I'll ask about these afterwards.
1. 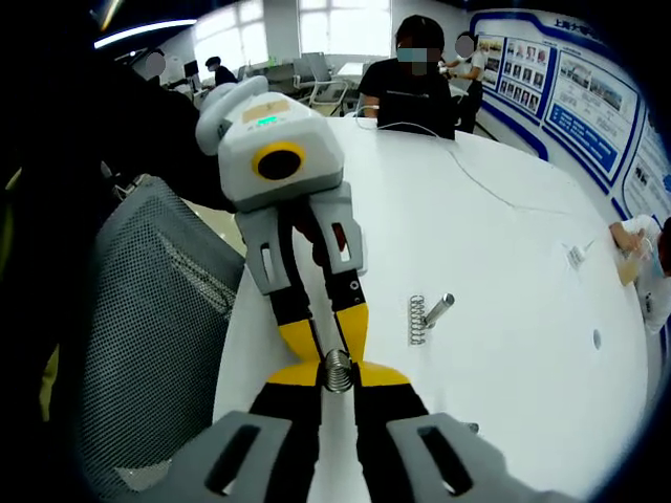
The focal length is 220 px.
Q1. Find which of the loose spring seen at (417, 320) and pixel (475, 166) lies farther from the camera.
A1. pixel (475, 166)

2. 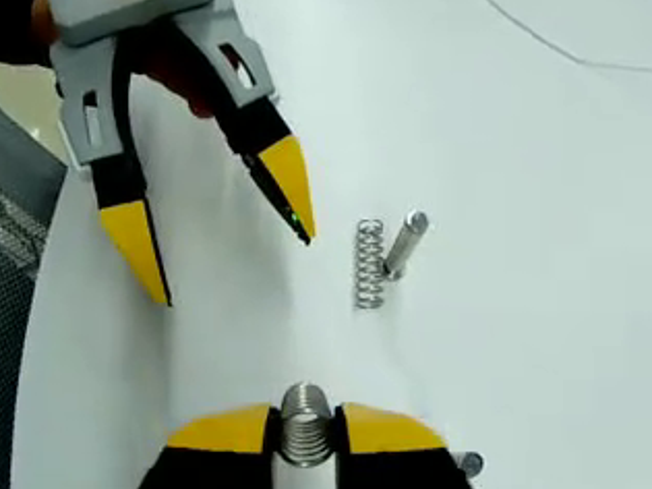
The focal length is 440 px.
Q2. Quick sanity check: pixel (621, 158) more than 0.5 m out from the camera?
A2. no

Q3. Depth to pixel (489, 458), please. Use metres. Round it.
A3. approx. 0.21 m

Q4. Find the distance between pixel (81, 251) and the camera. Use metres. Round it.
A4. approx. 0.24 m

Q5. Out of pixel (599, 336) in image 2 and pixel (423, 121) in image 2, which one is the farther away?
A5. pixel (423, 121) in image 2

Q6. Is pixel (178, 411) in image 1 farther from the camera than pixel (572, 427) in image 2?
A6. no

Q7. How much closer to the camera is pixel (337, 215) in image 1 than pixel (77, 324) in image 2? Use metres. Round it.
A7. 0.08 m

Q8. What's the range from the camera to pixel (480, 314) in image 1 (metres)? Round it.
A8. approx. 0.22 m

